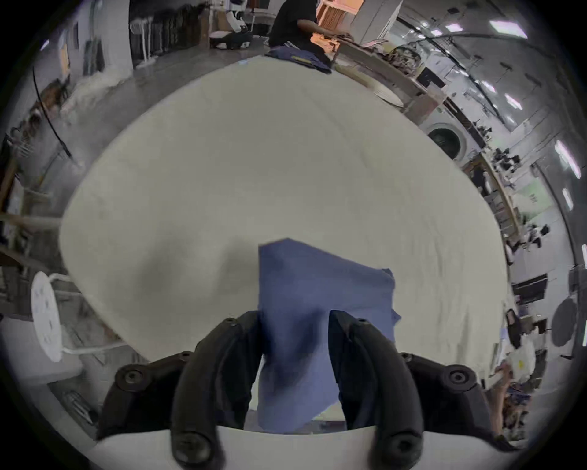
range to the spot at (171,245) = 20.5 cm
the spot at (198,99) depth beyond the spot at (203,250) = 8.4 cm
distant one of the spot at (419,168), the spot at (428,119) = the spot at (428,119)
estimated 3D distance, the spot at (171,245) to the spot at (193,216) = 5.4 cm
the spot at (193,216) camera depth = 22.6 cm
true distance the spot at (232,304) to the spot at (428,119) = 167.9 cm
